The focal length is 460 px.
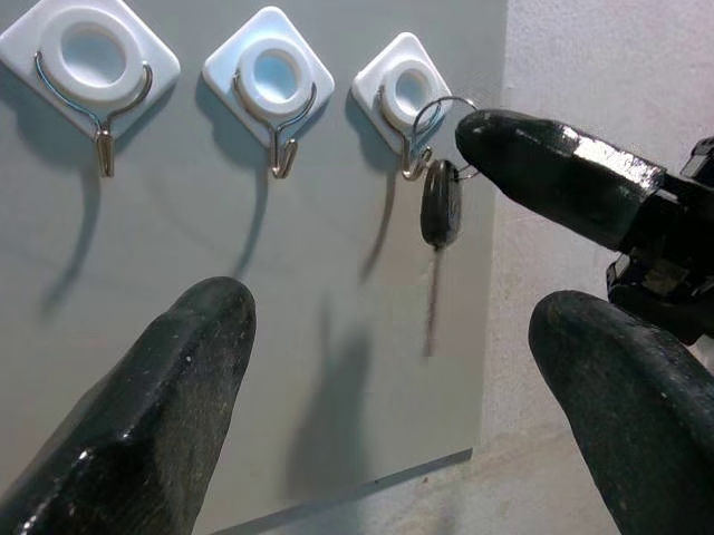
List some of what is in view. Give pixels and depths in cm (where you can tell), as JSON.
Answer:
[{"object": "black-headed key", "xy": [443, 205], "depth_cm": 17.6}, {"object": "ring", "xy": [441, 113]}]

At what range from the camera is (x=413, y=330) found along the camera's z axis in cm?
22.2

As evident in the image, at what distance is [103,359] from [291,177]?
0.10 metres

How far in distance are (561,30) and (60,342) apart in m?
0.27

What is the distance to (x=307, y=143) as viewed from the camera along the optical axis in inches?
7.17

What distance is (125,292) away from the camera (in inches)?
6.35

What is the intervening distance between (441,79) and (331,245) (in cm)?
9.0

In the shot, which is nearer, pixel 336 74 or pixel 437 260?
pixel 336 74

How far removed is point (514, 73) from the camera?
0.23 meters

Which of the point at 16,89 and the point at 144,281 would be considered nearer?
the point at 16,89

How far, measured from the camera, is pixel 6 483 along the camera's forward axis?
0.506 feet

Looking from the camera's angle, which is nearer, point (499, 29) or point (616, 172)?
point (616, 172)

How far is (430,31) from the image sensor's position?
0.20m

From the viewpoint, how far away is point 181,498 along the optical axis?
6.7 centimetres

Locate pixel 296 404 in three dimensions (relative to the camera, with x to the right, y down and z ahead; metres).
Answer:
(-0.029, 0.061, 0.200)

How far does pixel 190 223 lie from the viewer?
0.549 feet

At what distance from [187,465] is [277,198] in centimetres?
12.6

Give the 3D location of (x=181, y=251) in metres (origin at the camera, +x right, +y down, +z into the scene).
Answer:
(-0.067, -0.005, 0.168)
